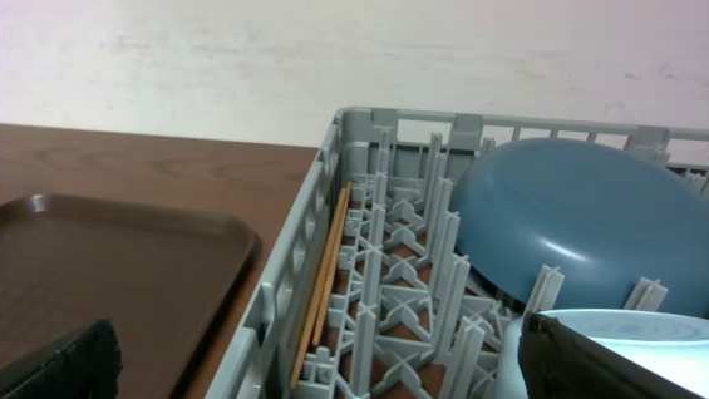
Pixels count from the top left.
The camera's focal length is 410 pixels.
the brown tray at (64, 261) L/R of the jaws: Left.
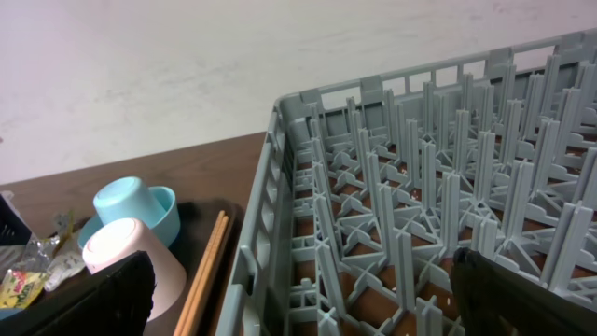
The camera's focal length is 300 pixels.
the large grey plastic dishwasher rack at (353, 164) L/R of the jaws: Right.
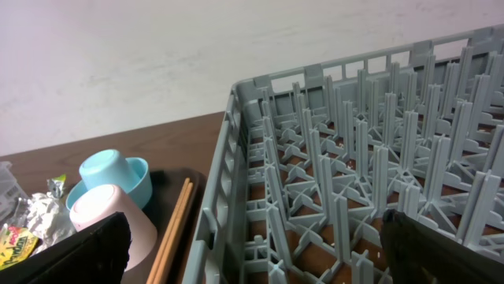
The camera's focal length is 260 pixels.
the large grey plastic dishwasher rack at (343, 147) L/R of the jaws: Right.
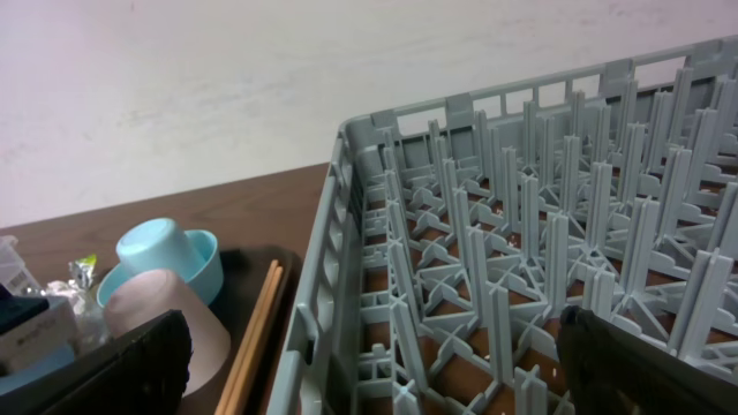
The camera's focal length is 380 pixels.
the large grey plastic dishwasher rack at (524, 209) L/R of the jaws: Right.
